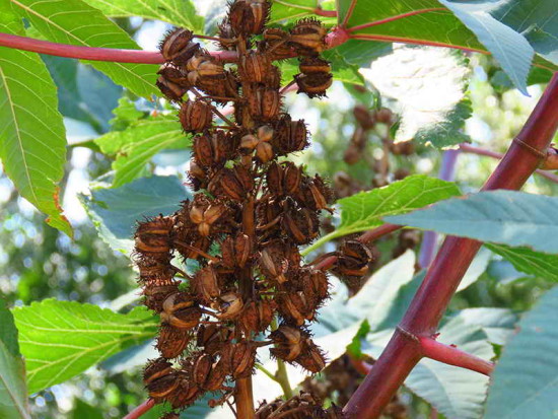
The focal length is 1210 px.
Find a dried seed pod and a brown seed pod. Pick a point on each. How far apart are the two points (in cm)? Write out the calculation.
Dried seed pod: pixel (154, 237), depth ~ 57.7 cm
Brown seed pod: pixel (181, 311), depth ~ 56.5 cm
Gap in the image plane ~ 3.7 cm
Depth gap = 57.7 - 56.5 = 1.2 cm
Distance = sqrt(gap in the image plane**2 + depth gap**2) = sqrt(3.7**2 + 1.2**2) = 3.9 cm
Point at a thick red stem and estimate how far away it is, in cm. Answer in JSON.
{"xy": [454, 356], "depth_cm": 59.4}
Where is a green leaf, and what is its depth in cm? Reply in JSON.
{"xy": [387, 203], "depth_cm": 75.6}
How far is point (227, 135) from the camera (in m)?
0.583
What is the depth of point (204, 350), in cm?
58.1
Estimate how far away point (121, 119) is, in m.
0.954
